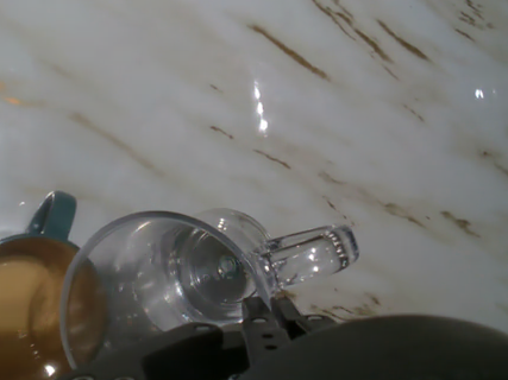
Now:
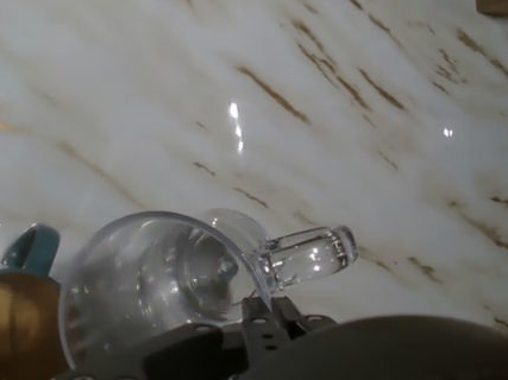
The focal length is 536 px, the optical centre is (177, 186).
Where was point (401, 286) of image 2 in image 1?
[435, 242]
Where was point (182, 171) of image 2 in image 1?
[200, 136]
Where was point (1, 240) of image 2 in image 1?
[25, 215]
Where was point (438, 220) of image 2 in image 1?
[470, 172]
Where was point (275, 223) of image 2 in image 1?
[299, 185]
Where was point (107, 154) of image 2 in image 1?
[123, 123]
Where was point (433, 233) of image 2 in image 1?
[466, 185]
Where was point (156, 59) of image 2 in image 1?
[165, 24]
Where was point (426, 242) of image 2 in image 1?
[459, 195]
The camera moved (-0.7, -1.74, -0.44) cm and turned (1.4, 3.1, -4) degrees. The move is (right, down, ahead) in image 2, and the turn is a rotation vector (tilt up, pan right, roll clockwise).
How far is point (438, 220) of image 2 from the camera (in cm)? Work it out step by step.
Match in image 1: (470, 172)
Lens distortion: small
With the camera's turn undone = (470, 172) rotated by (-1.4, -3.1, 4) degrees = (433, 204)
Disparity in y = 204 - 220 = -16 px
Pixels from centre = 204 - 186 = 18 px
Depth = (focal length * move down - pixels from centre * move ahead) / disparity = (536 * (-1.74) - 18 * (-0.44)) / (-16) = (-932.64 - (-7.92)) / (-16) = -924.72 / (-16) = 57.8 cm
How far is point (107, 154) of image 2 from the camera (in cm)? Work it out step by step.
Match in image 1: (123, 123)
Lens distortion: small
With the camera's turn undone = (123, 123) rotated by (-1.4, -3.1, 4) degrees = (98, 131)
Disparity in y = 131 - 154 = -23 px
Pixels from centre = 131 - 186 = -55 px
Depth = (focal length * move down - pixels from centre * move ahead) / disparity = (536 * (-1.74) - (-55) * (-0.44)) / (-23) = (-932.64 - 24.2) / (-23) = -956.84 / (-23) = 41.6 cm
